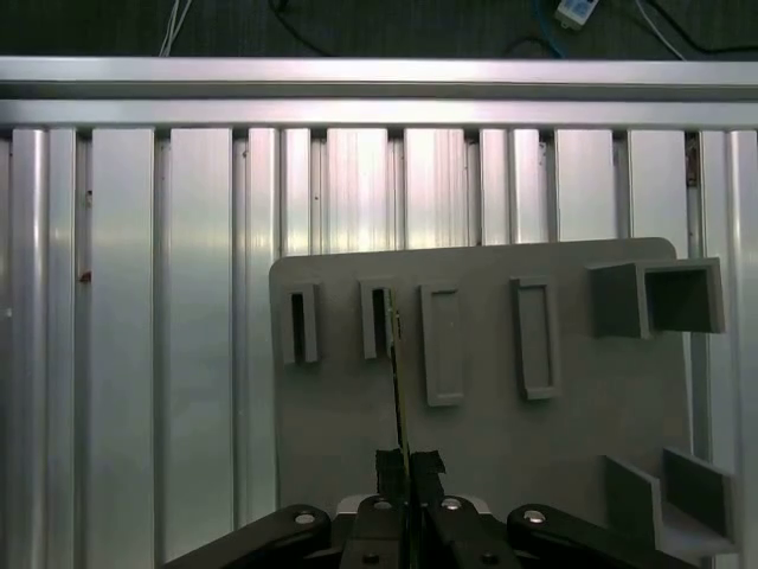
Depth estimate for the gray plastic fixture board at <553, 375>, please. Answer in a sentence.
The depth of the gray plastic fixture board at <553, 375> is 22.4 centimetres.
